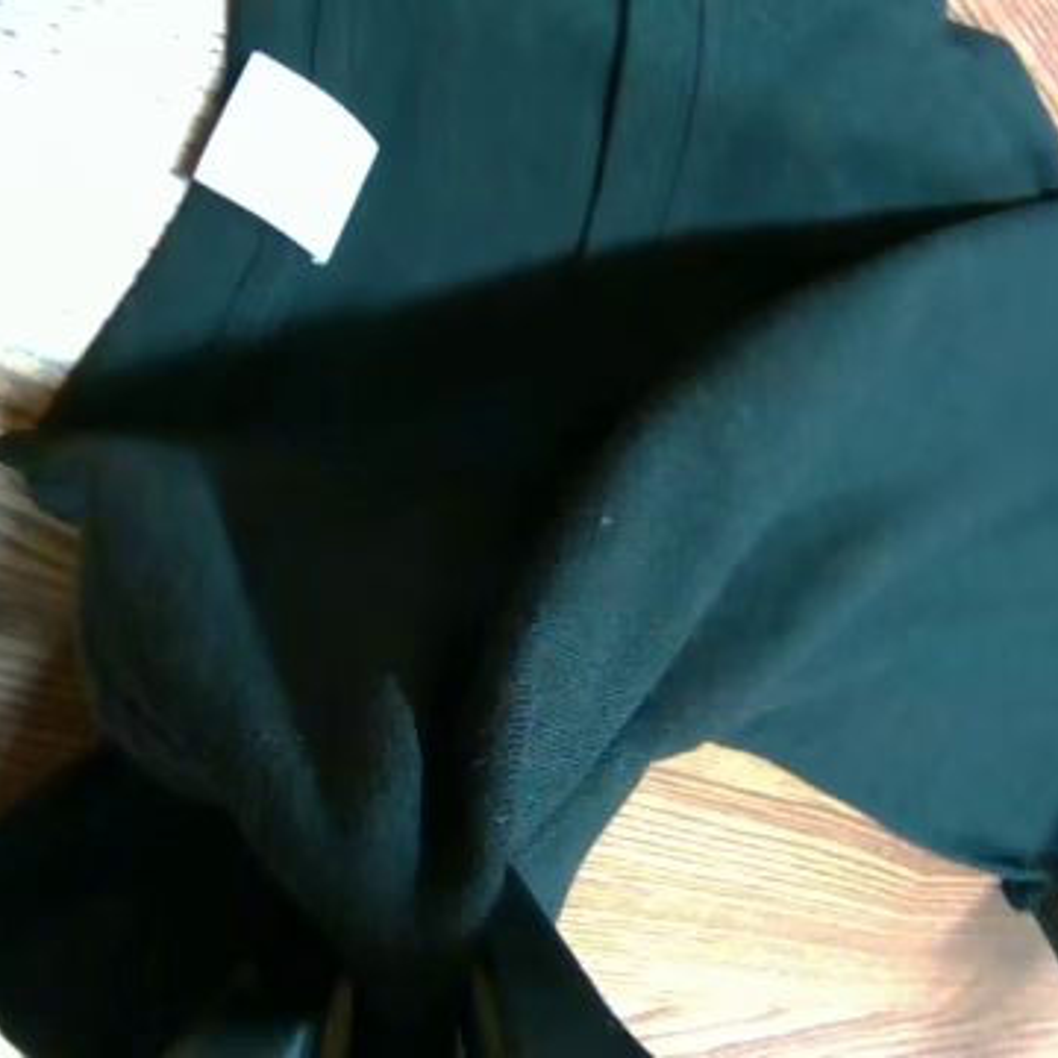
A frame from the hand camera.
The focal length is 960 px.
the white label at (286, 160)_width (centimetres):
3
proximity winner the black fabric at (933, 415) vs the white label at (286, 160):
white label
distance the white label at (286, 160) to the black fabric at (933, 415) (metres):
0.23
